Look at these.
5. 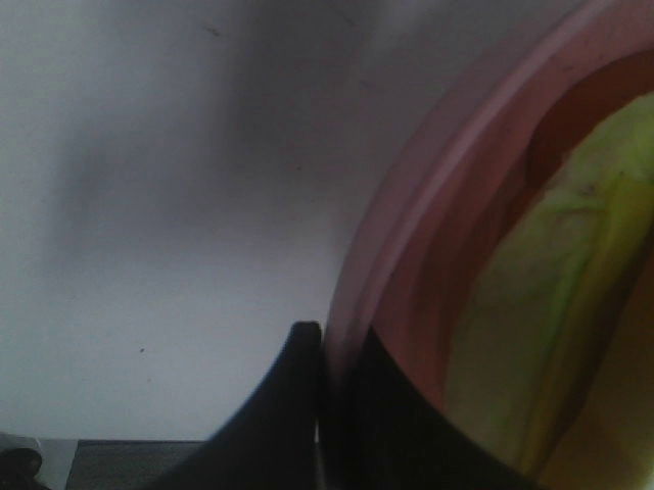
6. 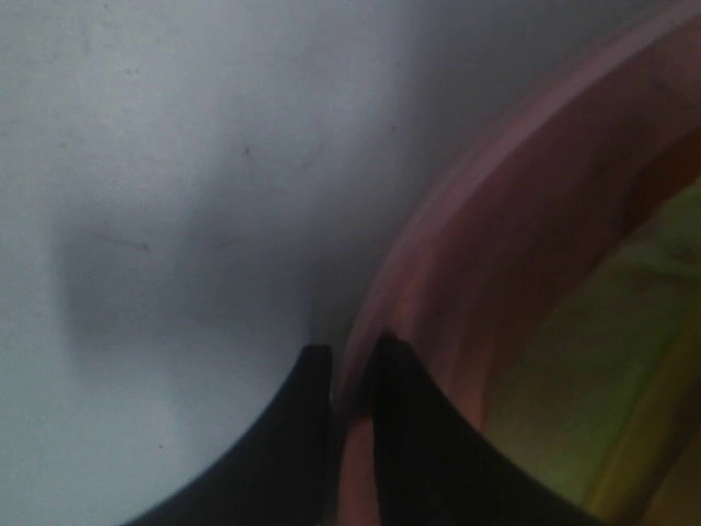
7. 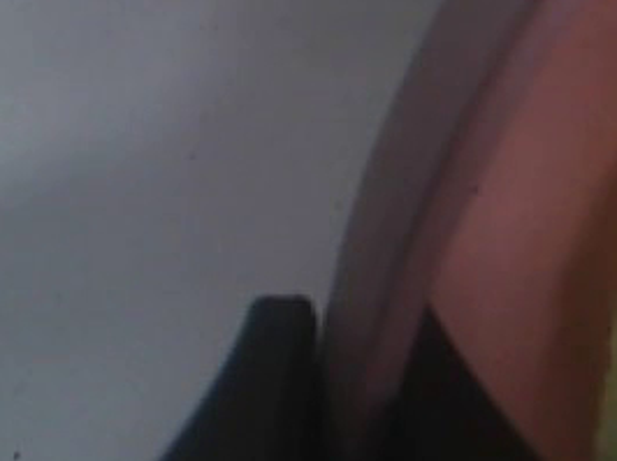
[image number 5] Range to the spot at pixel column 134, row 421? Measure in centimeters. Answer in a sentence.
The spot at pixel column 134, row 421 is at a depth of 20.5 cm.

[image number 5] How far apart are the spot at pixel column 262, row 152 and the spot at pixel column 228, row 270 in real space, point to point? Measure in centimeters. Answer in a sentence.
The distance separating the spot at pixel column 262, row 152 and the spot at pixel column 228, row 270 is roughly 4.7 cm.

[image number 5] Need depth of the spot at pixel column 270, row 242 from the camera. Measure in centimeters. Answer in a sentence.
The camera depth at the spot at pixel column 270, row 242 is 19.3 cm.

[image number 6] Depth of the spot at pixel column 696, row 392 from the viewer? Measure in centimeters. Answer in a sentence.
The distance from the camera to the spot at pixel column 696, row 392 comes out to 9.4 cm.

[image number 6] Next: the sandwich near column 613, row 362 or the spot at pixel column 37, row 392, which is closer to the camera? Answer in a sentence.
Of the sandwich near column 613, row 362 and the spot at pixel column 37, row 392, the camera is closer to the sandwich near column 613, row 362.

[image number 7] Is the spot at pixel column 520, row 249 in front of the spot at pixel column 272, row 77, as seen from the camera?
Yes

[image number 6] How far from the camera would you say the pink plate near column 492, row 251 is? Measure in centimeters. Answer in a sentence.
The distance from the camera to the pink plate near column 492, row 251 is 10.7 cm.

